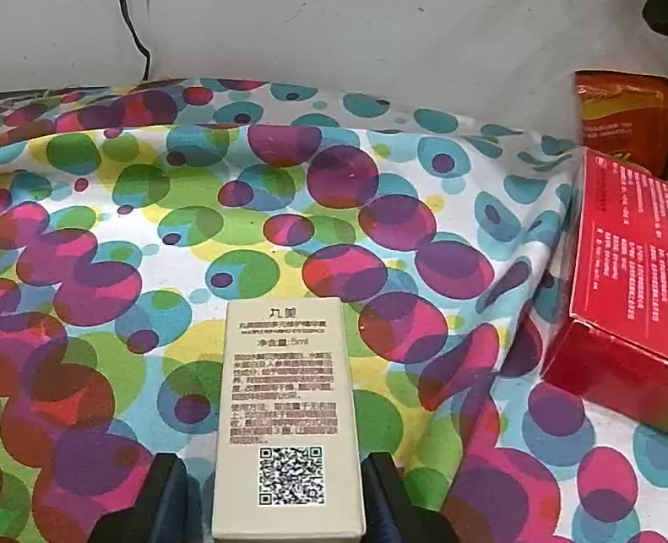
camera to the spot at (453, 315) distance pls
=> Close to 16.9 cm.
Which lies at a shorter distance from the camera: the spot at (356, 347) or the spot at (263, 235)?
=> The spot at (356, 347) is closest.
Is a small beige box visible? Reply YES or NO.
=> YES.
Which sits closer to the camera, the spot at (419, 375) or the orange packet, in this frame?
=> The spot at (419, 375), by the look of it.
